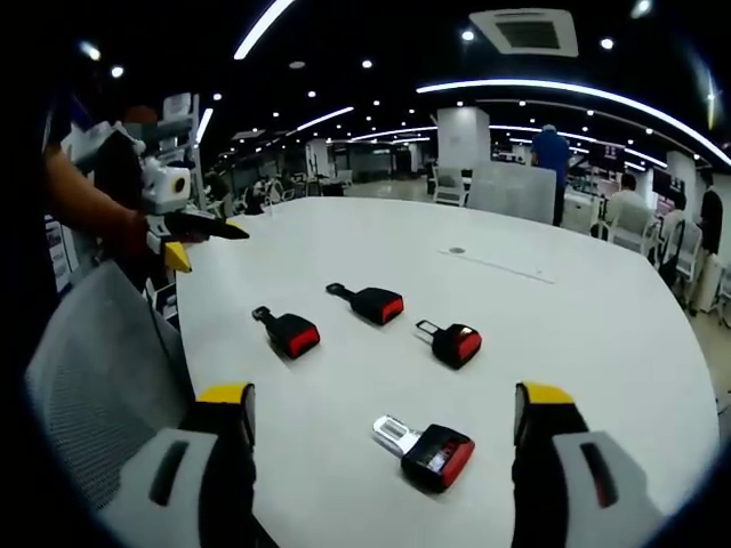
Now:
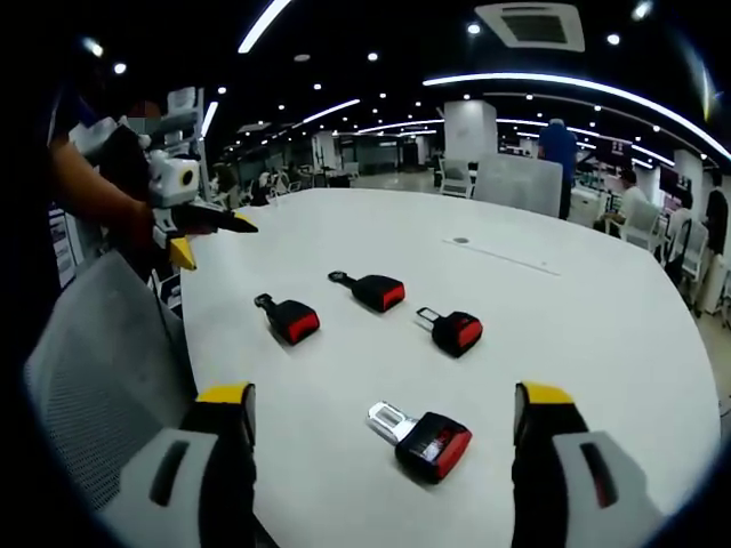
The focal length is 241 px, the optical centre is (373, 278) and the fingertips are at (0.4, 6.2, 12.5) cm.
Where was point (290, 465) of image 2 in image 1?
[294, 477]
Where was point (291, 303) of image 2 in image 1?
[290, 316]
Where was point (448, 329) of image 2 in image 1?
[448, 342]
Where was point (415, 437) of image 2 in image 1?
[420, 449]
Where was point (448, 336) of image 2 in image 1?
[448, 349]
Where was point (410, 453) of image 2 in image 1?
[416, 465]
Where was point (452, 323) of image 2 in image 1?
[452, 336]
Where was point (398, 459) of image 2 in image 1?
[404, 470]
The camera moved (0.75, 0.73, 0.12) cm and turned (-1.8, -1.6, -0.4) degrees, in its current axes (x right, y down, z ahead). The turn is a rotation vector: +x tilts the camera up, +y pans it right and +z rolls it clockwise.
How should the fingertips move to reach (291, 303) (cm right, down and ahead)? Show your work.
In image 1: (290, 316)
Lens distortion: small
Without the rotation = (290, 316) rotated by (1.8, 1.6, 0.4) degrees = (298, 307)
Shift in x = 298 − 291 = 7 px, too small to triangulate
Depth ≈ 31.8 cm
Right of the camera ≈ -11.3 cm
Down from the camera ≈ 3.3 cm
Offset = (right, down, depth) − fingertips = (-11.3, 3.3, 31.8) − (0.4, 6.2, 12.5) = (-11.7, -2.9, 19.3) cm
If I closed now, would that point be between the fingertips? no
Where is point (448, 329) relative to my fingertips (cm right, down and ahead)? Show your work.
In image 1: (448, 342)
Lens distortion: small
Without the rotation = (448, 342) rotated by (1.8, 1.6, 0.4) degrees = (454, 335)
Shift in x = 454 − 448 = 6 px, too small to triangulate
Depth ≈ 25.1 cm
Right of the camera ≈ 8.2 cm
Down from the camera ≈ 5.5 cm
Offset = (right, down, depth) − fingertips = (8.2, 5.5, 25.1) − (0.4, 6.2, 12.5) = (7.8, -0.7, 12.6) cm
If I closed now, would that point be between the fingertips? no
